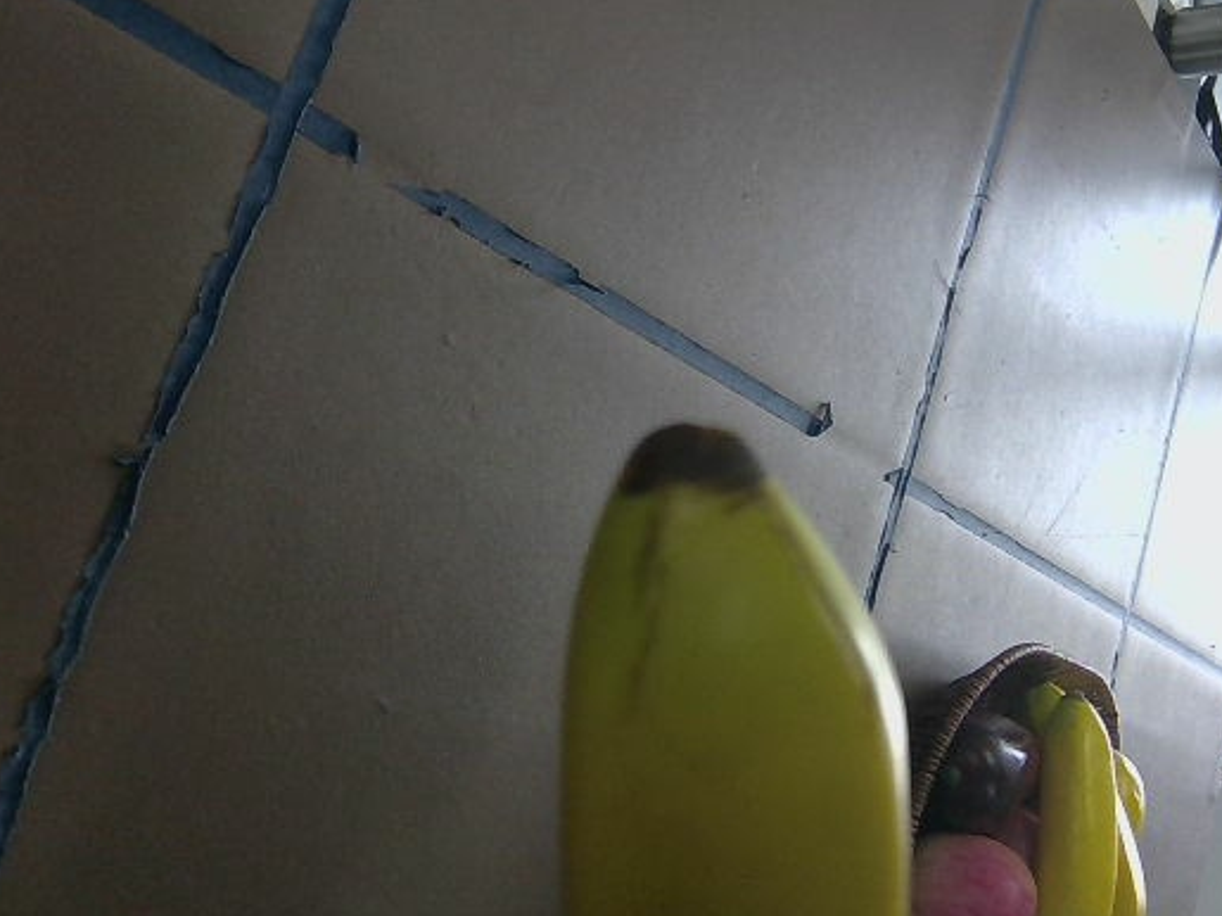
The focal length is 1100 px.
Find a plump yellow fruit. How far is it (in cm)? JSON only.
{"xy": [1076, 841], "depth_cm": 60.4}
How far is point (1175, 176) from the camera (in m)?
0.883
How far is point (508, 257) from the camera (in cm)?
39.2
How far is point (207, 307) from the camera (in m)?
0.313
